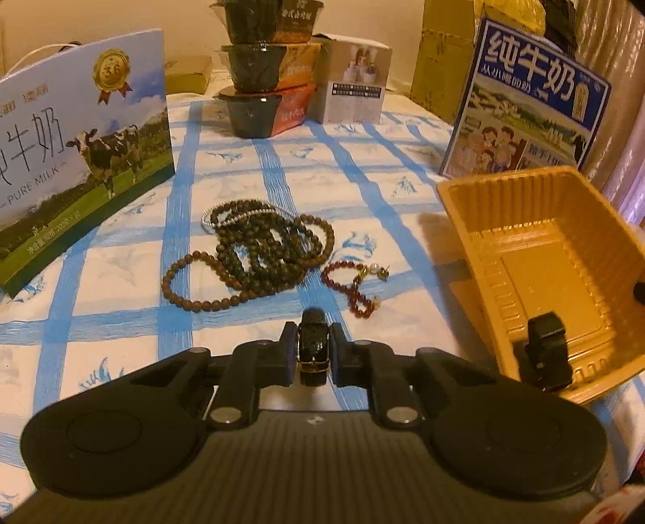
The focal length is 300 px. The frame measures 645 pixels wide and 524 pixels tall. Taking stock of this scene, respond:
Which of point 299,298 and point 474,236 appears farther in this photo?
point 474,236

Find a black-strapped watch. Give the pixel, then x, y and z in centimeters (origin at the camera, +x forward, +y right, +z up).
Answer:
(313, 348), at (12.8, 0.0, -4.1)

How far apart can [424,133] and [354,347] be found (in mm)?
633

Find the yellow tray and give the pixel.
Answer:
(481, 246)

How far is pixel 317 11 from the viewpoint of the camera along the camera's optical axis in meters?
0.397

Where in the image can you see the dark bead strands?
(262,250)

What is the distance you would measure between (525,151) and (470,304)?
0.285 m

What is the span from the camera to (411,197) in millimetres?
378

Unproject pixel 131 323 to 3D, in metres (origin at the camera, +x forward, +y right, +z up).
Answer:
(0.199, -0.143, -0.053)

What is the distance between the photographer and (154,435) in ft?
0.157

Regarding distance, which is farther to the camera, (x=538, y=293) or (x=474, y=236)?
(x=474, y=236)

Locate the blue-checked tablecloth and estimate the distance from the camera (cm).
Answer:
(120, 282), 22.5 cm

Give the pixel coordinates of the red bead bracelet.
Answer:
(352, 288)

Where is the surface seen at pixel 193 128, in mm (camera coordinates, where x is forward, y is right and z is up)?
(479, -219, 229)

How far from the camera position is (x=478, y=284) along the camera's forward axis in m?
0.208

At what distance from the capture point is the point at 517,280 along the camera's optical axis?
264mm

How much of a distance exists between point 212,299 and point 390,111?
69.1cm

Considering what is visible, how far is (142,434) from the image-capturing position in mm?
47

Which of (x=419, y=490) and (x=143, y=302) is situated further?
(x=143, y=302)

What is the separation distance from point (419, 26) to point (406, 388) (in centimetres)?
134.8

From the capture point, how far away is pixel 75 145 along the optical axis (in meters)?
0.210

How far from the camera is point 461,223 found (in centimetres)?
26.0
